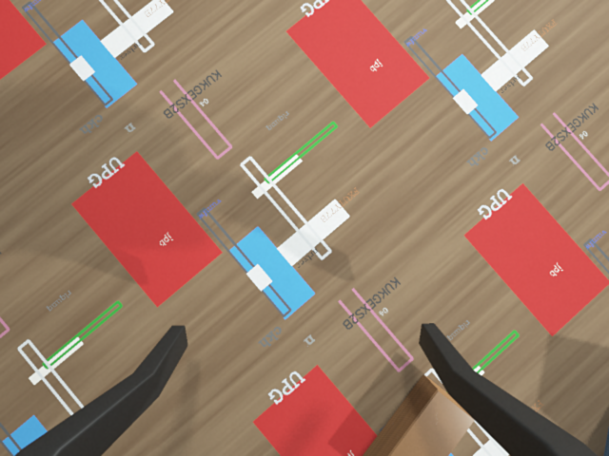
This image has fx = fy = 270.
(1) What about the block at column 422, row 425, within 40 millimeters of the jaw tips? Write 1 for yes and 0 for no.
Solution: 0
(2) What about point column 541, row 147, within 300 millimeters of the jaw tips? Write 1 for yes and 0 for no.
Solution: 1
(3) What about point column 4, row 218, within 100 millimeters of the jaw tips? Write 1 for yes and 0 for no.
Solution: 0
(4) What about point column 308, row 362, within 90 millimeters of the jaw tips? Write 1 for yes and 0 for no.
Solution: 1
